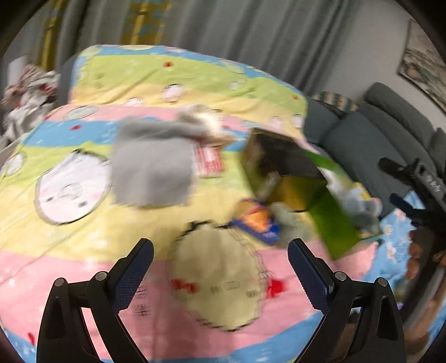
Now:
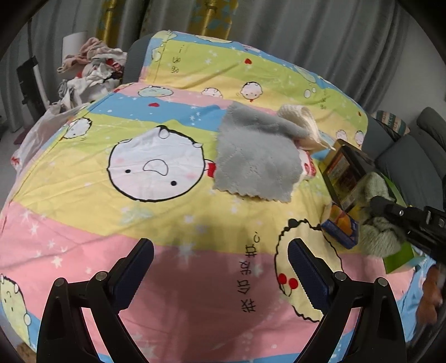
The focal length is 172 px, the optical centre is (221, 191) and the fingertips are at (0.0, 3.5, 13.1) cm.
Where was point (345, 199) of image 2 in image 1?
[264, 191]
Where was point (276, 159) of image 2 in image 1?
[164, 166]
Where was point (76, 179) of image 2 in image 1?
[16, 213]
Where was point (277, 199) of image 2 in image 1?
[173, 204]
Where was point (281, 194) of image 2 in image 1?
[175, 199]
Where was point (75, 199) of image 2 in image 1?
[17, 230]
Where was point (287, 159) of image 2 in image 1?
[176, 163]
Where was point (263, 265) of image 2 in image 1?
[157, 271]
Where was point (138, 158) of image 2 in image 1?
[58, 185]
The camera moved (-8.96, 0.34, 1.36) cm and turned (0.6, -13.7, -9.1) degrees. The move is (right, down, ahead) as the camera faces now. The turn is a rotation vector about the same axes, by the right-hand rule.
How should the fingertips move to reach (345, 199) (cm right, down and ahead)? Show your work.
Same point in image 1: (264, 191)
Lens distortion: too large to triangulate
Estimated depth: about 24.7 cm
Right of the camera: about 22.1 cm
Down from the camera: about 1.5 cm
From the fingertips = (right, down, depth) - fingertips = (22.1, 1.5, 24.7) - (0.0, 3.5, 13.1) = (22.1, -2.0, 11.6) cm
Would the fingertips close on that exact spot? no
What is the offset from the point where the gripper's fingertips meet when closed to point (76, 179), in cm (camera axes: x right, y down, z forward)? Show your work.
Same point in image 1: (16, 213)
Lens distortion: too large to triangulate
Estimated depth: about 17.1 cm
Right of the camera: about -19.5 cm
Down from the camera: about -1.6 cm
From the fingertips = (right, down, depth) - fingertips = (-19.5, -1.6, 17.1) - (0.0, 3.5, 13.1) = (-19.5, -5.1, 4.0) cm
Would the fingertips close on that exact spot? no
